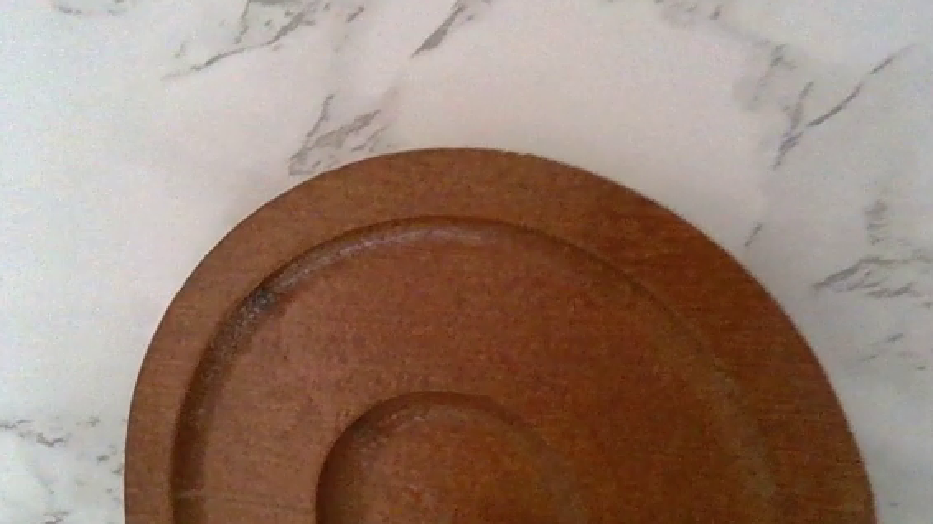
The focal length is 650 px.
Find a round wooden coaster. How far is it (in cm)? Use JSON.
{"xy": [472, 350], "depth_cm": 8.8}
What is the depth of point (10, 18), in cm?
11.8
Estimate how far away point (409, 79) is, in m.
0.10
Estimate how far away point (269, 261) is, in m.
0.10
